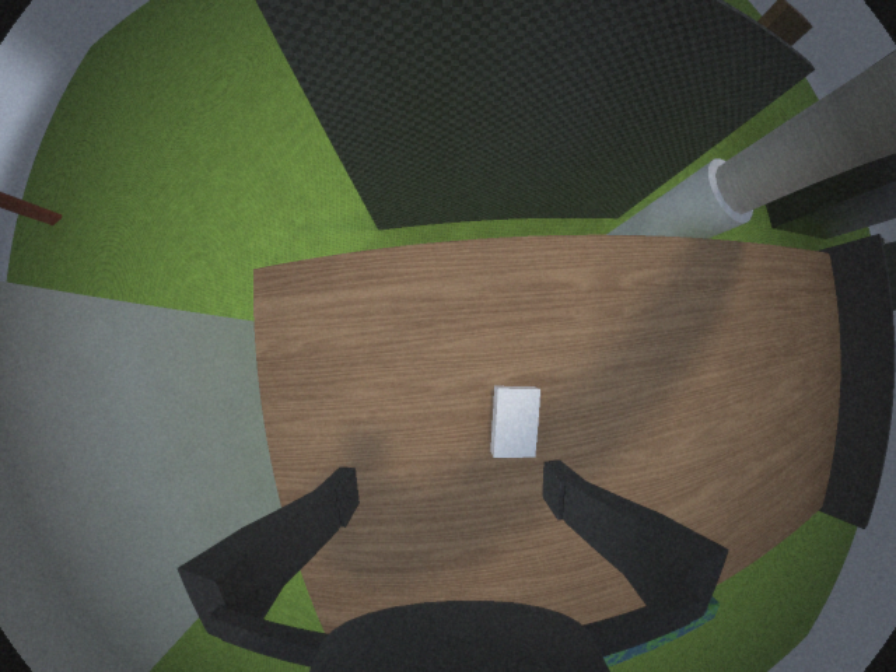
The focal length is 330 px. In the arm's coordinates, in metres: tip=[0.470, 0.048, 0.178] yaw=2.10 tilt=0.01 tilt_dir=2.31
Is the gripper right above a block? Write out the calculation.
Block: pixel (515, 422)
Where the gripper would land: (446, 423)
Gap right in the picture ≈ 0.057 m
Gap up in the picture ≈ 0.003 m
Picture right, in the arm's axes = (cos(yaw), sin(yaw)) = (cos(2.10), sin(2.10)) = (-0.505, 0.863)
Picture up, in the arm's axes = (-sin(yaw), cos(yaw)) = (-0.863, -0.505)
Move = gap right × picture right + gap up × picture up = 0.057 × (-0.505, 0.863) + 0.003 × (-0.863, -0.505) = (-0.031, 0.048) m
New position = tip + move = (0.470, 0.048) + (-0.031, 0.048) = (0.439, 0.096) m
Distance to move = √((-0.031)² + 0.048²) = 0.057 m
Lined up (within 0.02 m)? 0.057 ≥ 0.02, so no
